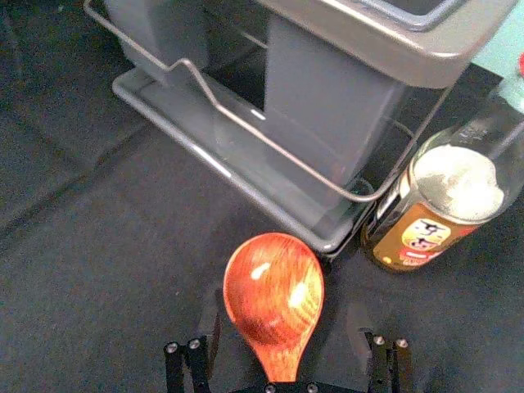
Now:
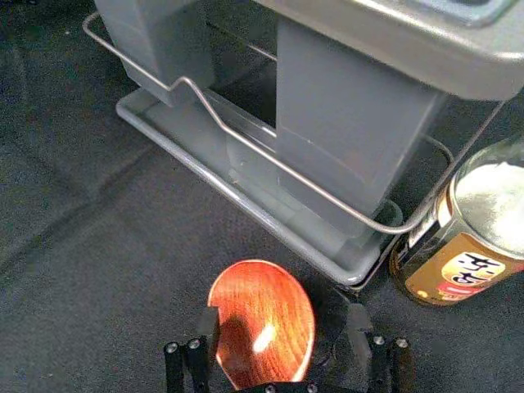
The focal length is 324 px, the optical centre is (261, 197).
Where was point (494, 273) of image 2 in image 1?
[442, 238]
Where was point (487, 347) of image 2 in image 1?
[439, 306]
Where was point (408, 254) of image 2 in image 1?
[376, 225]
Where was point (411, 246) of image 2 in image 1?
[378, 217]
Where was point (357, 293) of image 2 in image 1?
[331, 260]
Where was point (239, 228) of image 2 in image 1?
[227, 200]
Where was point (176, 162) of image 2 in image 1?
[169, 139]
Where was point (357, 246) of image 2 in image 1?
[333, 218]
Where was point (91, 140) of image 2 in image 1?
[87, 115]
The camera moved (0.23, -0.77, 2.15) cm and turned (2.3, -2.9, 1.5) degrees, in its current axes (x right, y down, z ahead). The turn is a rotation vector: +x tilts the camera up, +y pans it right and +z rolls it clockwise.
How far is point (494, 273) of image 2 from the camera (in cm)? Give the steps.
Same point in image 1: (442, 238)
Lens distortion: small
Corrected for the turn = (442, 238) rotated by (-2.3, 2.9, -1.5) degrees = (467, 248)
Shift in x = 467 - 494 = -27 px
Pixels from centre = 467 - 261 = 206 px
Depth = (focal length * move right - pixels from centre * move ahead) / shift = (324 * 0.23 - 206 * 2.15) / (-27) = (74.52 - 442.9) / (-27) = -368.38 / (-27) = 13.6 cm
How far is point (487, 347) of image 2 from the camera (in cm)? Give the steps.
Same point in image 1: (439, 306)
Lens distortion: small
Corrected for the turn = (439, 306) rotated by (-2.3, 2.9, -1.5) degrees = (467, 319)
Shift in y = 319 - 347 = -28 px
Pixels from centre = 319 - 197 = 122 px
Depth = (focal length * move down - pixels from centre * move ahead) / shift = (324 * (-0.77) - 122 * 2.15) / (-28) = (-249.48 - 262.3) / (-28) = -511.78 / (-28) = 18.3 cm
